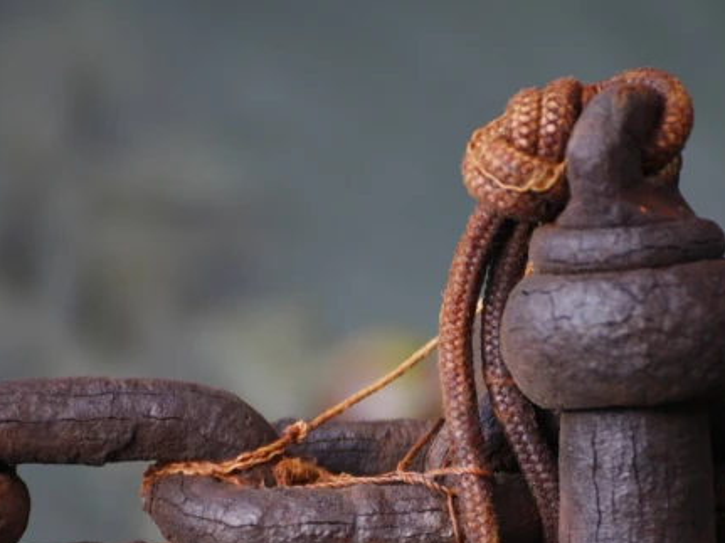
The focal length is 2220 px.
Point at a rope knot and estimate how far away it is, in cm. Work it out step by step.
Position in the image: (544, 133)
Opposite edges: (463, 179), (690, 98)
Size in pixels = √((690 − 463)² + (179 − 98)²) = 241 px
Real size ≈ 6.9 cm
Depth = focal length × real size ÷ size in pixels = 2220 × 6.9 ÷ 241 = 63.6 cm
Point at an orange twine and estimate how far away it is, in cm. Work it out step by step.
Position in the image: (320, 474)
Opposite edges: (148, 468), (485, 471)
Size in pixels = √((485 − 148)² + (471 − 468)²) = 337 px
Real size ≈ 10.5 cm
Depth = focal length × real size ÷ size in pixels = 2220 × 10.5 ÷ 337 = 69.2 cm
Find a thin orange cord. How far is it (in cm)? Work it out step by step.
Position in the image: (290, 431)
Opposite edges: (145, 491), (438, 343)
Size in pixels = √((438 − 145)² + (491 − 343)²) = 328 px
Real size ≈ 10.2 cm
Depth = focal length × real size ÷ size in pixels = 2220 × 10.2 ÷ 328 = 69.0 cm
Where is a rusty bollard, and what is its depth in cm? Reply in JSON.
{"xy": [635, 414], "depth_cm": 62.1}
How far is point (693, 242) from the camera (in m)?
0.617
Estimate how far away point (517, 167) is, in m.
0.636
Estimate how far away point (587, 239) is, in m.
0.614
